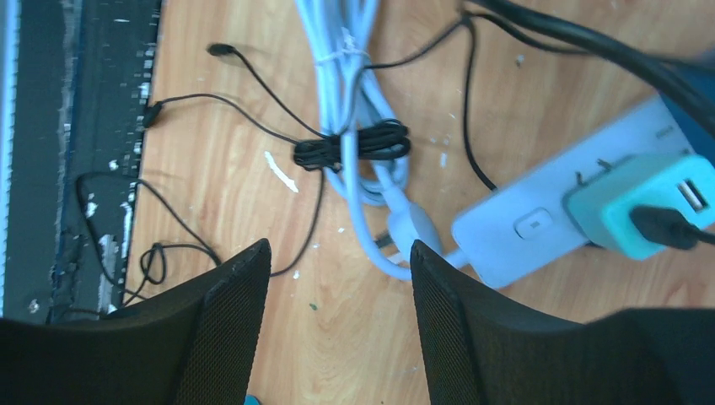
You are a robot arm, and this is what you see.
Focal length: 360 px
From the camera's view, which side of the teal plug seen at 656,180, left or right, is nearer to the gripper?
left
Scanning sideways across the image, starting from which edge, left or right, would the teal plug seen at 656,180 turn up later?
left
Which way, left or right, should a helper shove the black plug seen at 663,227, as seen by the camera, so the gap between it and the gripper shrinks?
left
